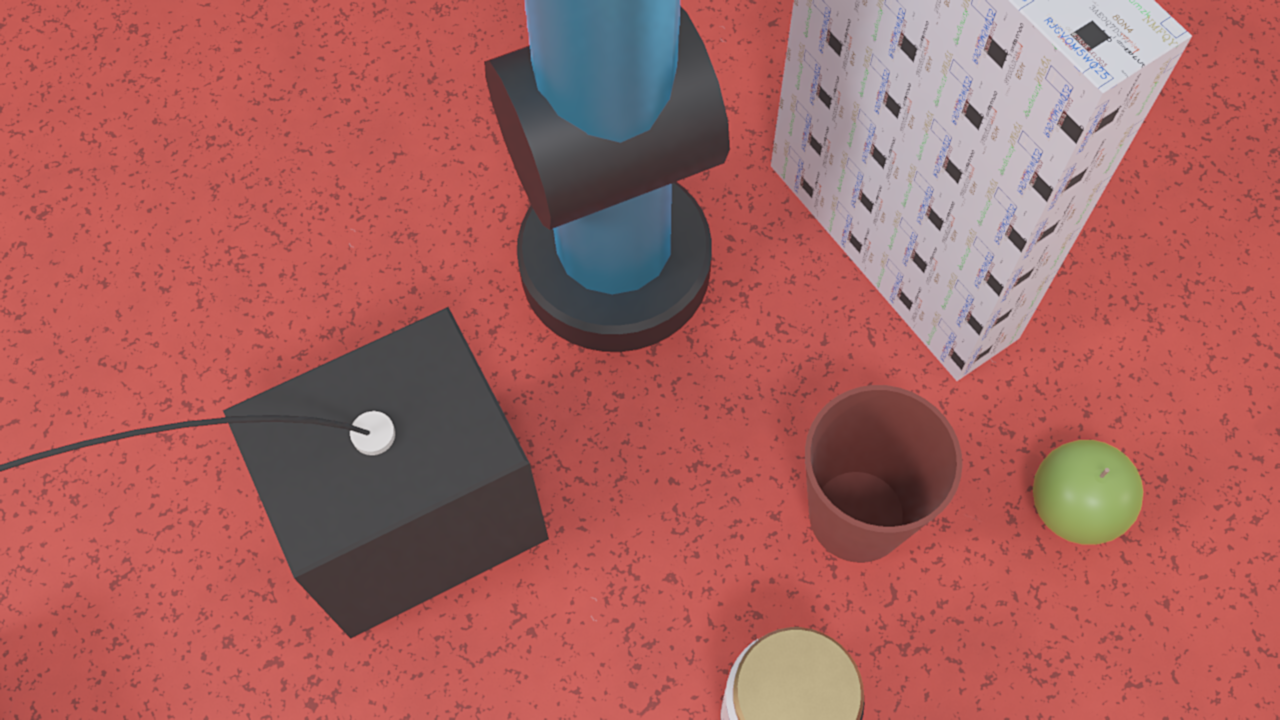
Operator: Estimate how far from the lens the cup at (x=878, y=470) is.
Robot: 81.6cm
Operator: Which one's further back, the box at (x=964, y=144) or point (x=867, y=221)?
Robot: Point (x=867, y=221)
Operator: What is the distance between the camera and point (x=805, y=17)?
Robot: 76.1cm
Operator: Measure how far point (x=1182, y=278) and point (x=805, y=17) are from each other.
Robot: 31.9cm
